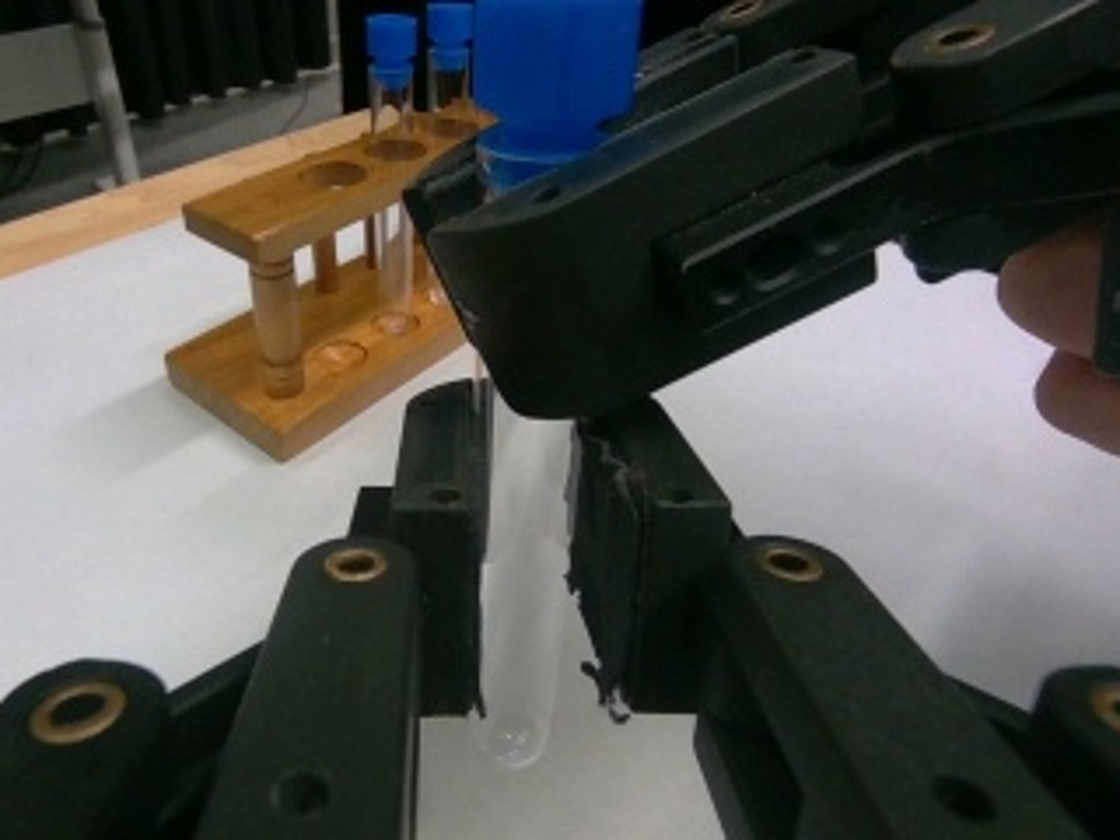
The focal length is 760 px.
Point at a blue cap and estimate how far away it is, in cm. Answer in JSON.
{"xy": [561, 43], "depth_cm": 6.1}
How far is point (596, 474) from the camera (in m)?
0.086
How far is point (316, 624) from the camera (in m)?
0.064
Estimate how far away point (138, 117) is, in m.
2.147
